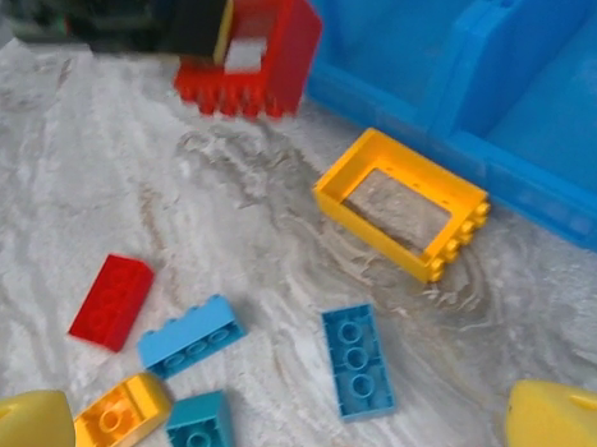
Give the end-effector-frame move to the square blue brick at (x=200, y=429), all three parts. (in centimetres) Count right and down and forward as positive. (-4.8, +16.0, +13.9)
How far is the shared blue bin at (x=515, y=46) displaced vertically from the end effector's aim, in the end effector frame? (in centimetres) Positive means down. -3.7
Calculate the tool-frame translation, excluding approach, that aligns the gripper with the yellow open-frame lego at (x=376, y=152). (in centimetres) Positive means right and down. (+7.0, +4.1)
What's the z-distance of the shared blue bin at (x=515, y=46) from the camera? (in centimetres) 32.0
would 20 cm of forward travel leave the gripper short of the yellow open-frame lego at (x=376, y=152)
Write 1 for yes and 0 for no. 1
